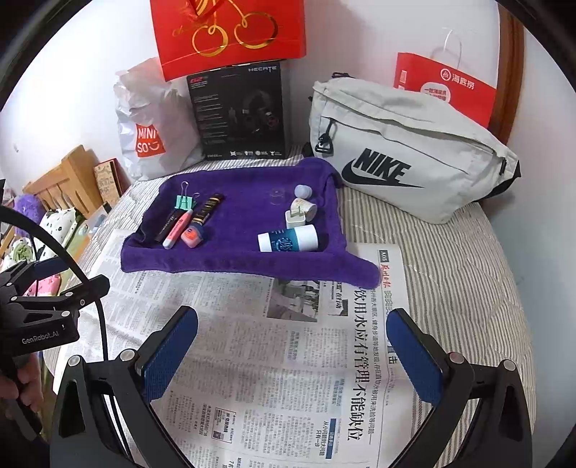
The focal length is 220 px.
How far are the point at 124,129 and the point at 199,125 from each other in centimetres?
20.6

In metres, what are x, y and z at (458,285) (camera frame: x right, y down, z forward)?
(0.248, 0.060, 0.259)

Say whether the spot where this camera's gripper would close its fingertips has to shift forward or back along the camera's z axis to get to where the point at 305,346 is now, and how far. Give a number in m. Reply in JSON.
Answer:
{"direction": "forward", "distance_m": 0.097}

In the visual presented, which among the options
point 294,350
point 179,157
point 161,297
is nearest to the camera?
point 294,350

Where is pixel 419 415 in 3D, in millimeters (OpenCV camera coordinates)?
(138, 185, 157)

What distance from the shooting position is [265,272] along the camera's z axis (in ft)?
0.927

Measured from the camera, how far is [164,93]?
32.9cm

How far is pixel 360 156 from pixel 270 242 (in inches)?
8.33

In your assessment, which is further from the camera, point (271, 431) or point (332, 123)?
point (332, 123)

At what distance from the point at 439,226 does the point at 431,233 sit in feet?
0.110

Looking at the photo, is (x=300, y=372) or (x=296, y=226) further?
(x=296, y=226)

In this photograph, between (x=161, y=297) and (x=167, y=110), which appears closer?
(x=161, y=297)

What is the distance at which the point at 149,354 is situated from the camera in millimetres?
64

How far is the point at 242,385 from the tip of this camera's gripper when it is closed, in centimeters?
14.0

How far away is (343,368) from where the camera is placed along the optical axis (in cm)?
20.4

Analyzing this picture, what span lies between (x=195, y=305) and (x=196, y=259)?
2.40 inches

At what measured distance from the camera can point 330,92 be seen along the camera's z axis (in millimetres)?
309

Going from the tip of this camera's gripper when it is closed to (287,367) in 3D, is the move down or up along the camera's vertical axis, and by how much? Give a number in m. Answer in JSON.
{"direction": "down", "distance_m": 0.093}

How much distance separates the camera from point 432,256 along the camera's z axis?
294mm

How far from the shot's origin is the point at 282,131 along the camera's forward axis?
0.434 metres

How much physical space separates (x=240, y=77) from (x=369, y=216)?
0.369m

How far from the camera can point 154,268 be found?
298 mm

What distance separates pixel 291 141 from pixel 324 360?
1.602 feet

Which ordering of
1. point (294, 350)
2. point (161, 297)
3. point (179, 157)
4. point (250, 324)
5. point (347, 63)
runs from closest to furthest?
point (294, 350) < point (250, 324) < point (161, 297) < point (347, 63) < point (179, 157)

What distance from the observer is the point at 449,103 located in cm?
29.7

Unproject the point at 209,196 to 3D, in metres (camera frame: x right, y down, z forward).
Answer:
(-0.162, -0.096, 0.403)

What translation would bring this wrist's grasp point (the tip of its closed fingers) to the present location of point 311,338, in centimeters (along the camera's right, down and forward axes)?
(2.0, 6.8, 10.2)
